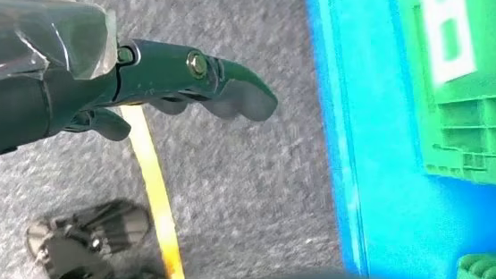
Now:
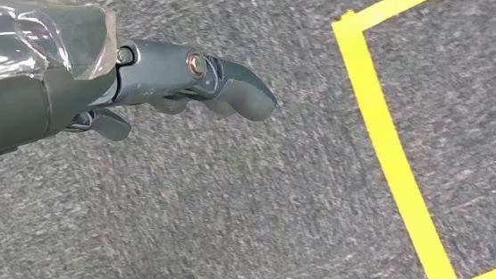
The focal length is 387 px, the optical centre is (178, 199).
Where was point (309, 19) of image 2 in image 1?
out of view
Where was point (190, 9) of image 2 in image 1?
out of view
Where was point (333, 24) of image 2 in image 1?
out of view
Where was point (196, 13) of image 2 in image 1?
out of view
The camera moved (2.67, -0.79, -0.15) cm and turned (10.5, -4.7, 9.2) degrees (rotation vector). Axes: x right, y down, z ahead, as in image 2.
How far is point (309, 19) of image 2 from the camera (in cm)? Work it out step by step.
Match in image 1: out of view, so can't triangulate
Depth by eye ≈ 59.8 cm
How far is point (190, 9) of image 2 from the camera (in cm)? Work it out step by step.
Match in image 1: out of view, so can't triangulate
Depth by eye ≈ 61.1 cm
